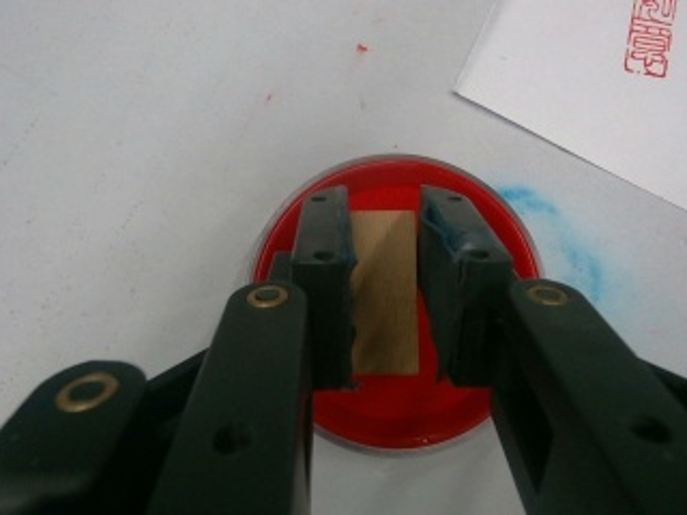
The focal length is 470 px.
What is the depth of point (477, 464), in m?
0.127
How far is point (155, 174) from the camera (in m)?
0.145
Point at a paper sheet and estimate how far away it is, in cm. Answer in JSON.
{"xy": [660, 84], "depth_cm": 14.4}
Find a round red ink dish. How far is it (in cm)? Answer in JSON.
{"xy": [404, 413], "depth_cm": 11.7}
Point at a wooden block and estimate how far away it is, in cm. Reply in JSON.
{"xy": [385, 350], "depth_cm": 10.2}
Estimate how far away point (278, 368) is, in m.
0.062
